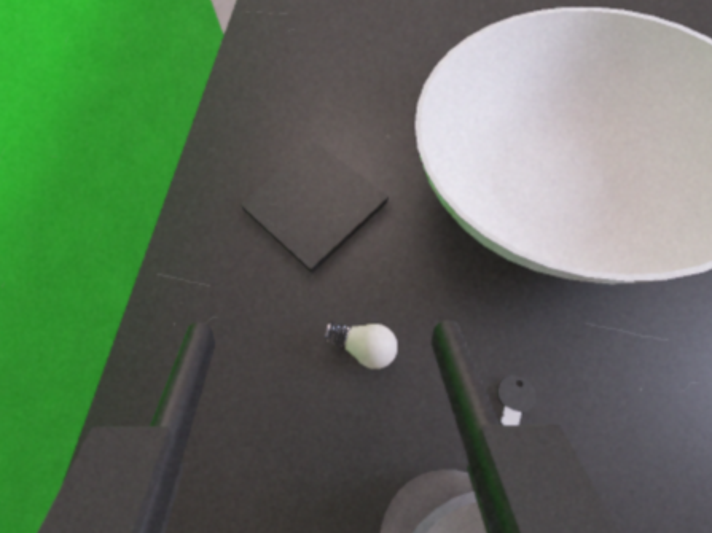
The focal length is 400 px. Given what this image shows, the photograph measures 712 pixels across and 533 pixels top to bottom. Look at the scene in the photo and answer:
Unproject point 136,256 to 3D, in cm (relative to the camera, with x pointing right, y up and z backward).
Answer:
(-46.2, 2.0, -80.2)

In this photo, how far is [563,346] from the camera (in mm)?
260

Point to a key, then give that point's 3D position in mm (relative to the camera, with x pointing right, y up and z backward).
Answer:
(515,398), at (90, -76, -245)

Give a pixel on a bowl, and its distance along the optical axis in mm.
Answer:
[607,145], 310 mm

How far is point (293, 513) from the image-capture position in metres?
0.226

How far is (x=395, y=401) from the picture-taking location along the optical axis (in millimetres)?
249

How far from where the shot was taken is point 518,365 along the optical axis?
0.256m

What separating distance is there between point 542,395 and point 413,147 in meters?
0.196

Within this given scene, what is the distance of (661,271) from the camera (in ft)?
0.756

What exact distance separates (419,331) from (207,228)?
0.174 metres

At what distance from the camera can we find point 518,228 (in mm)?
287

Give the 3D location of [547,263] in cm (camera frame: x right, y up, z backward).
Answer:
(9.5, 0.2, -21.5)

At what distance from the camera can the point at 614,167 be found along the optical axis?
0.304 m

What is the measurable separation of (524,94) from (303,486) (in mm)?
311

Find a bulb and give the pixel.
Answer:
(365, 342)

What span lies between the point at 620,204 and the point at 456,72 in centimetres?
14.2

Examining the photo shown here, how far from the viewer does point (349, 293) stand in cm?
27.7
